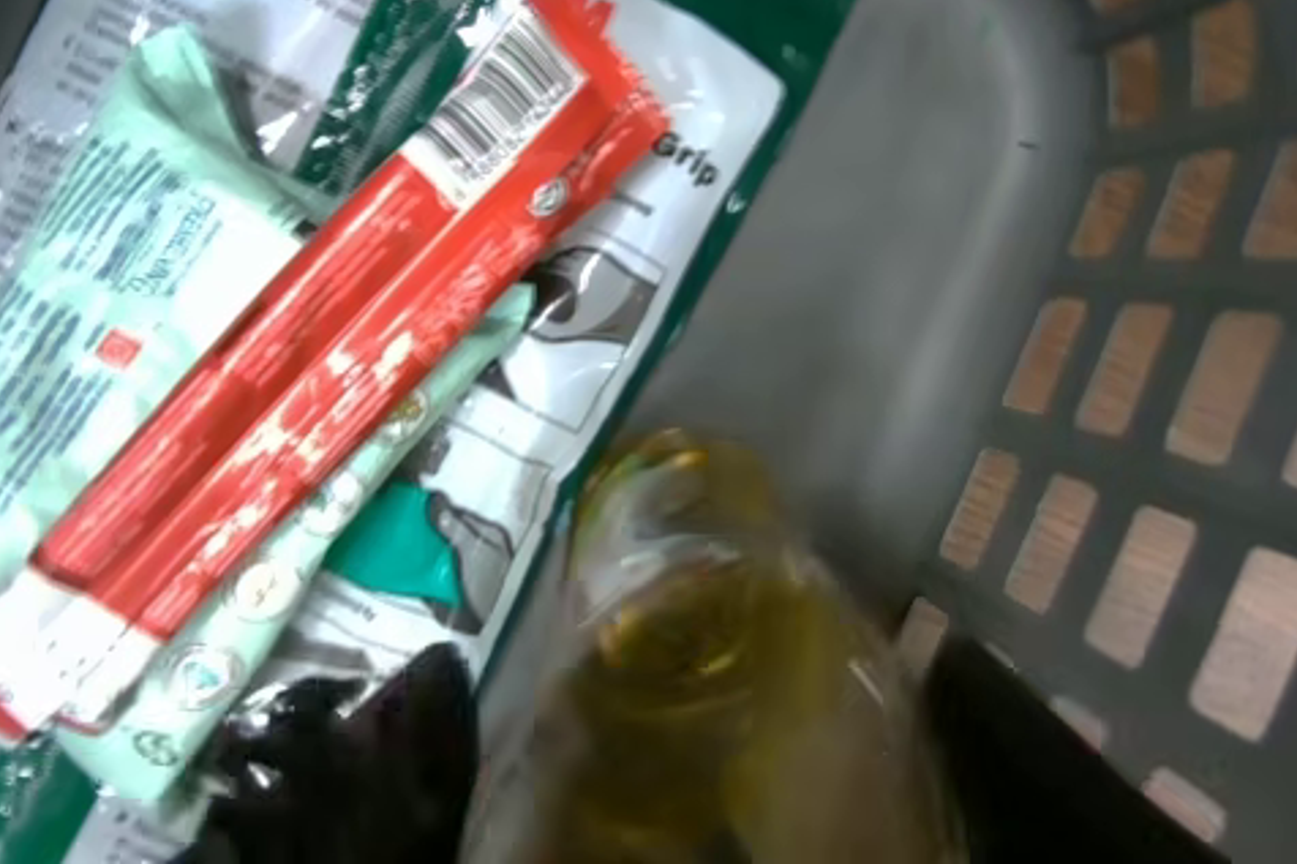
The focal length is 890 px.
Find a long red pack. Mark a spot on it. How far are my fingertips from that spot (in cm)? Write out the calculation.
Where the fingertips would meet: pixel (703, 688), depth ≈ 9.5 cm
Long red pack: pixel (549, 118), depth ≈ 15.2 cm
Ahead = object depth − fingertip depth = 15.2 − 9.5 = 5.7 cm
Right of the fingertips ≈ -2.7 cm
Down from the fingertips ≈ -7.8 cm
Total distance = √(ahead² + right² + down²) = √(5.7² + (-2.7)² + (-7.8)²) = 10.0 cm
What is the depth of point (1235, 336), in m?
0.147
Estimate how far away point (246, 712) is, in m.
0.167
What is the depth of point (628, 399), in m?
0.187
